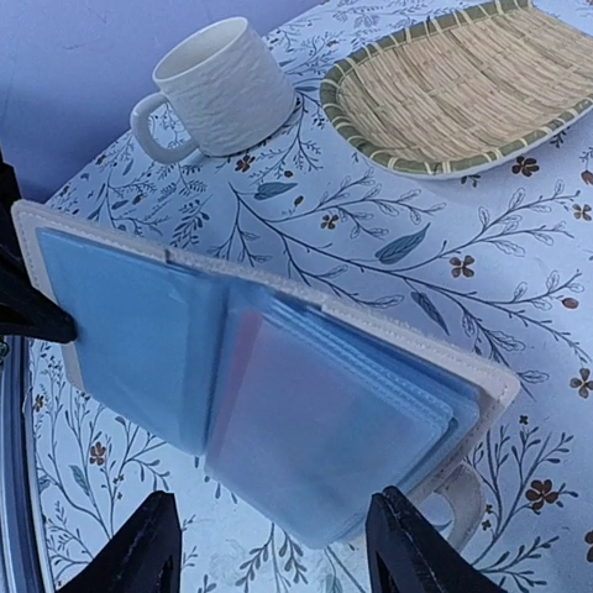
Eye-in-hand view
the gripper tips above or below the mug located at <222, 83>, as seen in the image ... below
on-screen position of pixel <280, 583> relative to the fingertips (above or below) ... below
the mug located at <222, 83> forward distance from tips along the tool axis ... 10.2 inches
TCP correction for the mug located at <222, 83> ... 1.3 inches left, then 4.2 inches up
